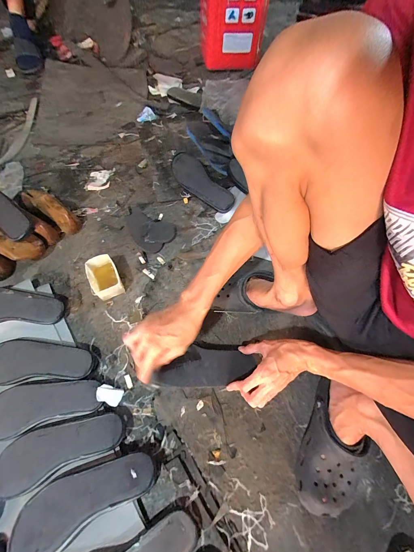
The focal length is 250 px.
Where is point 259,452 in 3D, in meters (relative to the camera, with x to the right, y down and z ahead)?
(0.100, 0.338, 0.473)

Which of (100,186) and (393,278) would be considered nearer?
(393,278)

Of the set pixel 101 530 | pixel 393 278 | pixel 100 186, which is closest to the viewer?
pixel 393 278

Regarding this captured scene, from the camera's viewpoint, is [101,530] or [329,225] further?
[101,530]

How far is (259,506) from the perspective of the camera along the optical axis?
436 millimetres

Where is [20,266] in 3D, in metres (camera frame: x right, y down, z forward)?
(-0.488, -0.024, 0.647)

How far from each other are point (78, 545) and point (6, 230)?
0.66 metres

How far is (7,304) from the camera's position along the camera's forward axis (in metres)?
0.58

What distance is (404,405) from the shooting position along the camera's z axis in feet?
1.06

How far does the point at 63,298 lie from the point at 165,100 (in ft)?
2.87

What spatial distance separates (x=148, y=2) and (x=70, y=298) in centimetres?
151.0

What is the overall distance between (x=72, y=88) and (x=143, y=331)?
113.9cm

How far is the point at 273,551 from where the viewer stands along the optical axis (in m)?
0.41

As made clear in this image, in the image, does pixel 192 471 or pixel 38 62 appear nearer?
pixel 192 471

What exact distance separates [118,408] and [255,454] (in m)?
0.29

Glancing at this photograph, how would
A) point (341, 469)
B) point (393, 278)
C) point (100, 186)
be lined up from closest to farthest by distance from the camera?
point (393, 278) < point (341, 469) < point (100, 186)

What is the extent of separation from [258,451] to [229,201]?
633mm

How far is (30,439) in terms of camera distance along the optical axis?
1.524 ft

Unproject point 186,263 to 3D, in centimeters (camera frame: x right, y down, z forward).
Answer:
(-5.6, -3.3, 65.8)

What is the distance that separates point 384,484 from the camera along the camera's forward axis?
18.33 inches

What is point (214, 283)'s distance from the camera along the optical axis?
435 mm

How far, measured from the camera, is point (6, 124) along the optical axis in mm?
949

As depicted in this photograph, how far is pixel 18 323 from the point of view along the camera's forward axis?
1.873 feet
